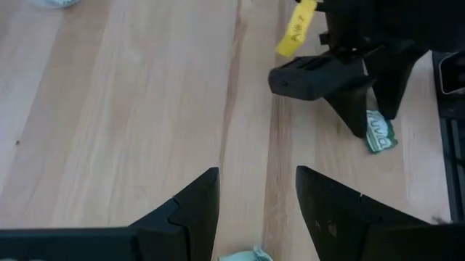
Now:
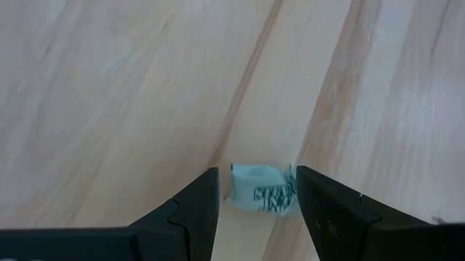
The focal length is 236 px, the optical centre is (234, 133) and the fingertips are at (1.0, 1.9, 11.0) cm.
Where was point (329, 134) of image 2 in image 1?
[279, 213]
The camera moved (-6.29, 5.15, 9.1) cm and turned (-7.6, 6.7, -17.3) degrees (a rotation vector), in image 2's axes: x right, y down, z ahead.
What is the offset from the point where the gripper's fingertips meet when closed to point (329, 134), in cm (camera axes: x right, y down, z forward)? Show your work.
In image 1: (279, 213)
Lens distortion: small
Corrected for the turn = (279, 213) rotated by (7.6, -6.7, 17.3) degrees = (230, 184)
Parallax in x = 230 - 329 = -99 px
Pixels from centre = 230 - 234 = -4 px
Depth = (focal length × move right - pixels from centre × move ahead) / parallax = (236 × (-6.29) - (-4) × 9.1) / (-99) = (-1484.44 - (-36.4)) / (-99) = -1448.04 / (-99) = 14.6 cm
Right of the camera = (x - centre x) × depth / focal length = (329 - 234) × 14.6 / 236 = 5.9 cm
Down from the camera = (y - centre y) × depth / focal length = (134 - 133) × 14.6 / 236 = 0.1 cm
Offset = (right, down, depth) - fingertips = (5.9, 0.1, 14.6) - (1.0, 1.9, 11.0) = (4.9, -1.8, 3.6) cm
Would the fingertips close on that exact spot? no
